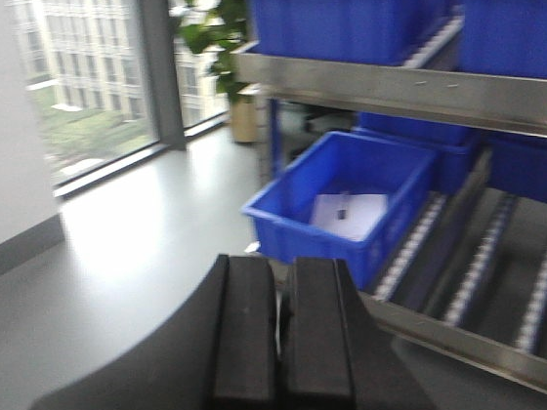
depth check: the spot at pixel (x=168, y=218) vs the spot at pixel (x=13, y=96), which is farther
The spot at pixel (x=168, y=218) is further.
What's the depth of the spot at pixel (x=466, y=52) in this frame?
857 millimetres.
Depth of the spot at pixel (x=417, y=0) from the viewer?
Somewhere near 958 millimetres.
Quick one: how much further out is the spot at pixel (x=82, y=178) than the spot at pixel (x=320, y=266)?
1970 millimetres, approximately.
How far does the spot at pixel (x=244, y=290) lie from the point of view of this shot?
101 millimetres, roughly.
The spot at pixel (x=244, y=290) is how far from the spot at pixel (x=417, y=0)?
Somewhere around 1006 millimetres.
